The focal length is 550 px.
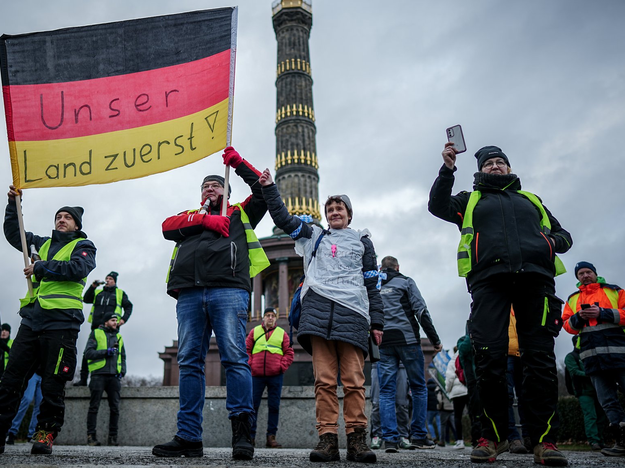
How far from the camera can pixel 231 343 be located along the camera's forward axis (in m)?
3.79

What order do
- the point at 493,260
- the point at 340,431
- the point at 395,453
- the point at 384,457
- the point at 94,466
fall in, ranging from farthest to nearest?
the point at 340,431
the point at 395,453
the point at 384,457
the point at 493,260
the point at 94,466

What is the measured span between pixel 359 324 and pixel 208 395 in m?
4.86

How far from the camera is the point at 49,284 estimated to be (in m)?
4.19

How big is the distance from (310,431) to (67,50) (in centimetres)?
583

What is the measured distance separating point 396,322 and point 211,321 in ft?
10.5

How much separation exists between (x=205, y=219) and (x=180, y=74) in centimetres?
172

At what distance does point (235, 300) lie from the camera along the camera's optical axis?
3.88m

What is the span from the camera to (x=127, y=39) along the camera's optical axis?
514 cm

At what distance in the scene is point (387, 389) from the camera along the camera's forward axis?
6307mm

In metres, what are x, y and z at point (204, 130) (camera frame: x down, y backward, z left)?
(-0.89, -4.66, 0.93)

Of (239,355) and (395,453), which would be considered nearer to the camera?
(239,355)

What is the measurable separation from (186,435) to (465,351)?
4.01 meters

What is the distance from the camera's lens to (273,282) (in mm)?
29470

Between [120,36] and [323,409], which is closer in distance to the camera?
[323,409]

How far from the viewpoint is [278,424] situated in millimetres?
7966

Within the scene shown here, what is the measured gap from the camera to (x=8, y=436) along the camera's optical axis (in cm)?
706

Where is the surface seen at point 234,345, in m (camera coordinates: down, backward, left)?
(0.78, -3.81, 0.55)

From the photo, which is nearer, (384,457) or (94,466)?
(94,466)

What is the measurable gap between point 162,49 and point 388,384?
14.2 ft

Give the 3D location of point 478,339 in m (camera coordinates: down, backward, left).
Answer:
(0.69, -3.69, -1.08)

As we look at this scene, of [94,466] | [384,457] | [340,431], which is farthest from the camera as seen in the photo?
[340,431]

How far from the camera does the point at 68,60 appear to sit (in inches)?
198
